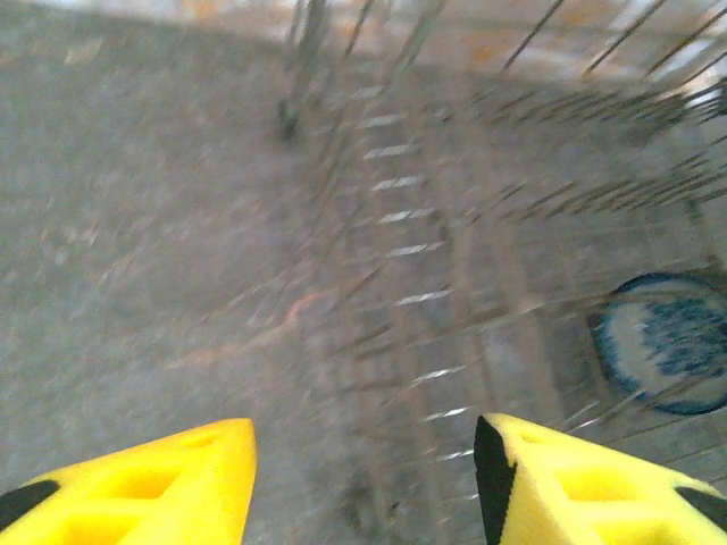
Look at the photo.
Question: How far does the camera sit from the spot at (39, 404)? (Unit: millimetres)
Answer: 298 mm, roughly.

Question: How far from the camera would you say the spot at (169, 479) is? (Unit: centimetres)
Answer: 7.1 cm from the camera.

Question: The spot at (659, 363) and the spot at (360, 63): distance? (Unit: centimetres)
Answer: ~40.2 cm

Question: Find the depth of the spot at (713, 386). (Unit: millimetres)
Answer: About 357 mm from the camera.

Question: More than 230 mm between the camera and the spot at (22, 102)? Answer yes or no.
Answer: yes

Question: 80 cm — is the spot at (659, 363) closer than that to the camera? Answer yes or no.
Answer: yes

